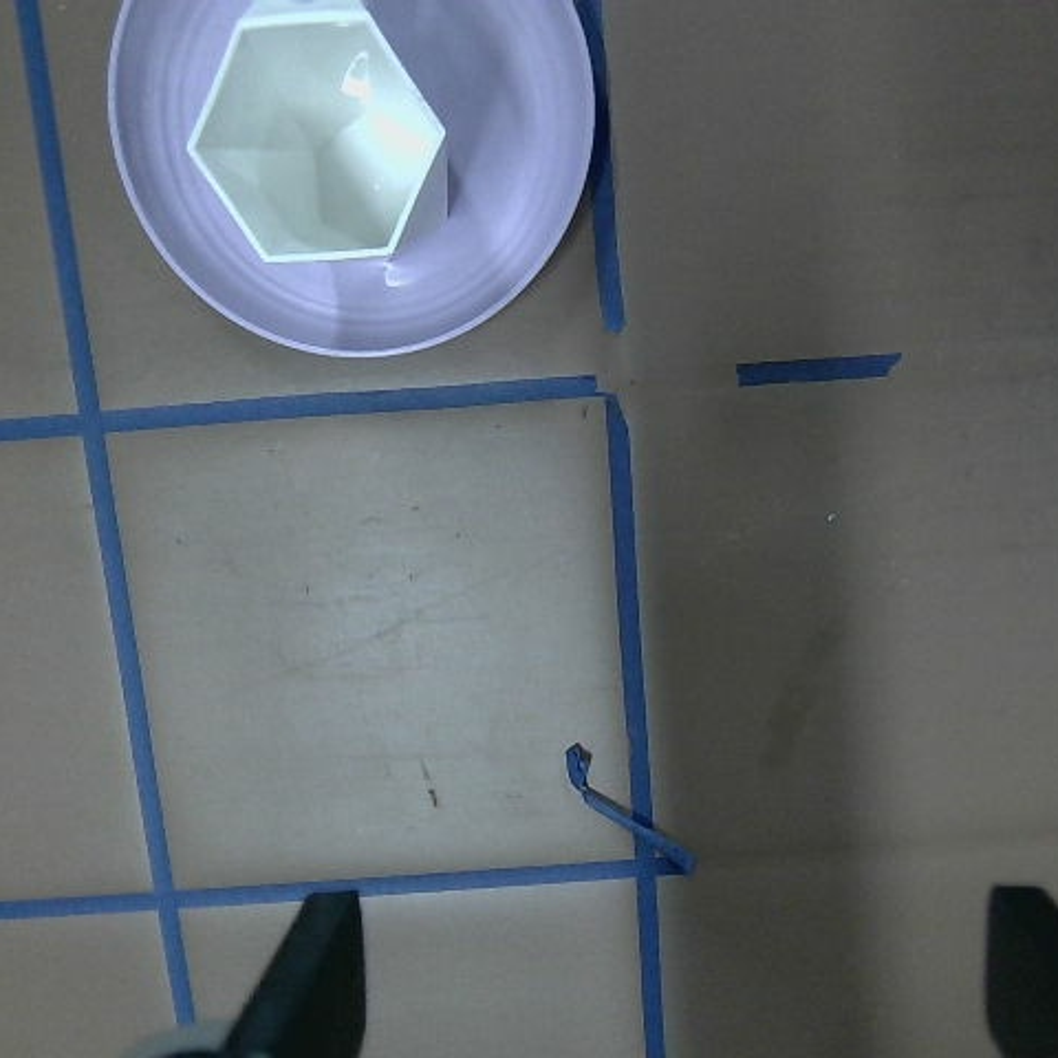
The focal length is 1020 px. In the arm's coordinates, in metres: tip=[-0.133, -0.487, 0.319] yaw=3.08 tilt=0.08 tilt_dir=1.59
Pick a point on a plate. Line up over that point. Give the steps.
Plate: pixel (499, 67)
Where the gripper would land: (623, 531)
Gap right in the picture ≈ -0.053 m
Gap up in the picture ≈ 0.204 m
Picture right, in the arm's axes = (cos(yaw), sin(yaw)) = (cos(3.08), sin(3.08)) = (-0.998, 0.062)
Picture up, in the arm's axes = (-sin(yaw), cos(yaw)) = (-0.062, -0.998)
Move = gap right · picture right + gap up · picture up = -0.053 · (-0.998, 0.062) + 0.204 · (-0.062, -0.998) = (0.040, -0.207) m
New position = tip + move = (-0.133, -0.487) + (0.040, -0.207) = (-0.093, -0.694) m
Distance to move = √(0.040² + (-0.207)²) = 0.211 m
Lined up already (within 0.02 m)? 0.211 ≥ 0.02, so no
